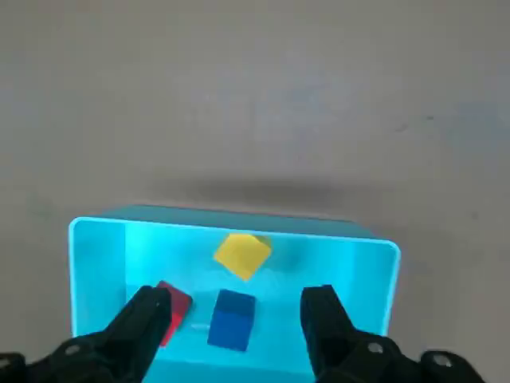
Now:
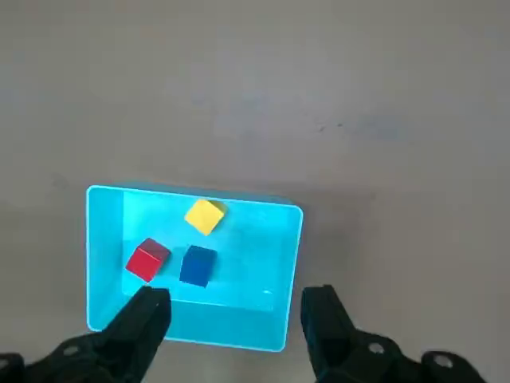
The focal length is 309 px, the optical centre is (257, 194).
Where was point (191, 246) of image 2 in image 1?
[222, 291]
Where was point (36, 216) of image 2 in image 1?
[6, 257]
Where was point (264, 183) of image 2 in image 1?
[321, 203]
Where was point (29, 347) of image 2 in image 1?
out of view
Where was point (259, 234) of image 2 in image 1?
[315, 272]
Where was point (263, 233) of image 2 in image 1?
[320, 271]
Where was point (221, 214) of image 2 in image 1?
[268, 252]
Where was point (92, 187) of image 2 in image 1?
[78, 220]
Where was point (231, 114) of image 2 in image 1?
[274, 107]
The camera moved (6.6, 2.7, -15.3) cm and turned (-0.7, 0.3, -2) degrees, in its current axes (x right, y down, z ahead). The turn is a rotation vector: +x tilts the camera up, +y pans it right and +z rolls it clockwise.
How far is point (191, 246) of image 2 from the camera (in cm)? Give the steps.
Match in image 1: (222, 291)
Lens distortion: small
Corrected for the turn = (222, 291) rotated by (0.7, -0.3, 2) degrees = (217, 286)
Shift in y = 286 - 246 = 40 px
Pixels from centre = 286 - 194 = 92 px
Depth = (focal length × move down - pixels from centre × move ahead) / shift = (309 × 2.7 - 92 × (-15.3)) / 40 = (834.3 - (-1407.6)) / 40 = 2241.9 / 40 = 56.0 cm
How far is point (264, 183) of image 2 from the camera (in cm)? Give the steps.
Match in image 1: (321, 203)
Lens distortion: small
Corrected for the turn = (321, 203) rotated by (0.7, -0.3, 2) degrees = (319, 201)
Shift in x = 319 - 264 = 55 px
Pixels from centre = 319 - 257 = 62 px
Depth = (focal length × move right - pixels from centre × move ahead) / shift = (309 × 6.6 - 62 × (-15.3)) / 55 = (2039.4 - (-948.6)) / 55 = 2988 / 55 = 54.3 cm
